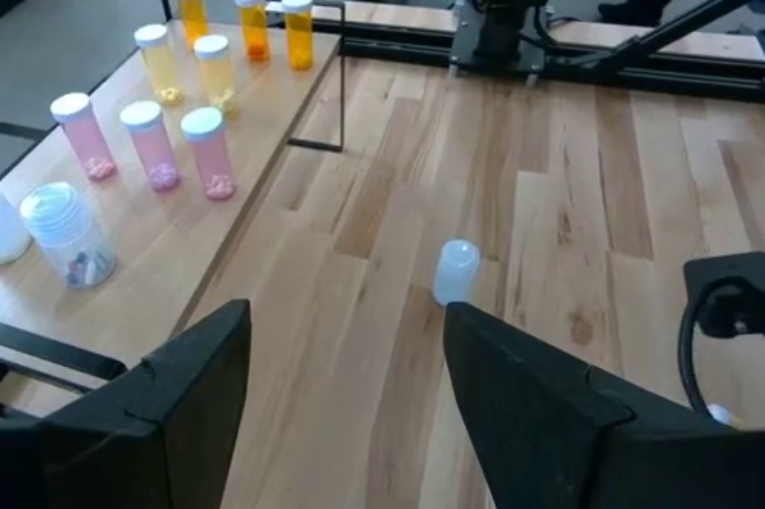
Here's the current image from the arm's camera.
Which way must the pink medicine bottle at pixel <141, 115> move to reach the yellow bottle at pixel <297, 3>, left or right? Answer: right
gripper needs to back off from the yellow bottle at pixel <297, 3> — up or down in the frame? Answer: down
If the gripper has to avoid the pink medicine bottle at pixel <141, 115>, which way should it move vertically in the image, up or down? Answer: down
